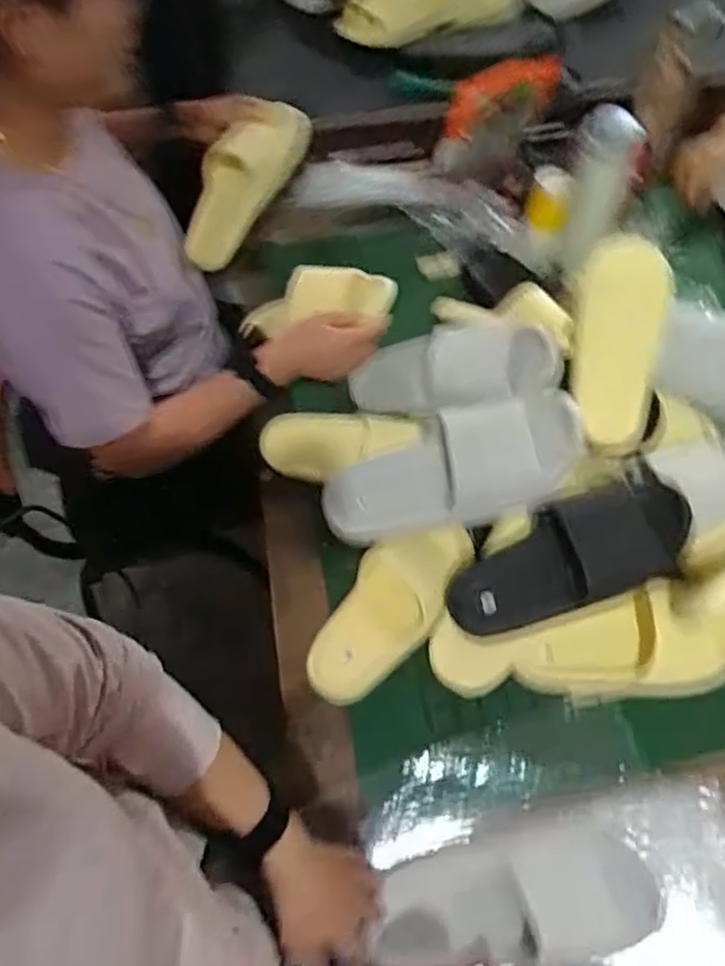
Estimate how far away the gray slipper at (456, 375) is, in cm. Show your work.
Edge pixels: (348, 388), (558, 345)
True span across the view ≈ 26.5 cm
Span in pixels = √((558 - 348)² + (388 - 345)²) = 214 px
Focal length ≈ 690 px
Depth = focal length × true span / span in pixels = 690 × 26.5 / 214 = 85.4 cm
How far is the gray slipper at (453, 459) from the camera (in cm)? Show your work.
Edge pixels: (322, 493), (585, 445)
True span across the view ≈ 30.1 cm
Span in pixels = √((585 - 322)² + (493 - 445)²) = 267 px
Depth = focal length × true span / span in pixels = 690 × 30.1 / 267 = 77.8 cm
